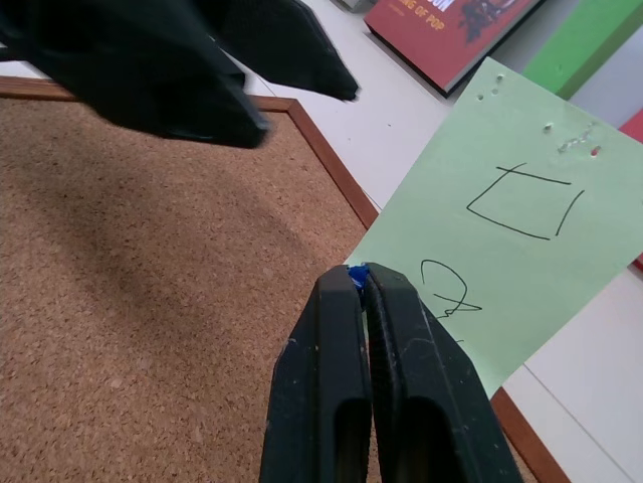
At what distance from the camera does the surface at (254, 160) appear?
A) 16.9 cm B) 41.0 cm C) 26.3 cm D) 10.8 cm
C)
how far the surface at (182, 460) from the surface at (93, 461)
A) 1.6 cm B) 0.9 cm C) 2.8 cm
C)
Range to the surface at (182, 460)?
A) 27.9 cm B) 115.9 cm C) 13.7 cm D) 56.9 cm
C)
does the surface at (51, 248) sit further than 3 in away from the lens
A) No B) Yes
B)
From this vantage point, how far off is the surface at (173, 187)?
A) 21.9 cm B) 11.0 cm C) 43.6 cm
A)
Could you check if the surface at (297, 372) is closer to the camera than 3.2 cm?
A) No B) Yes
A)
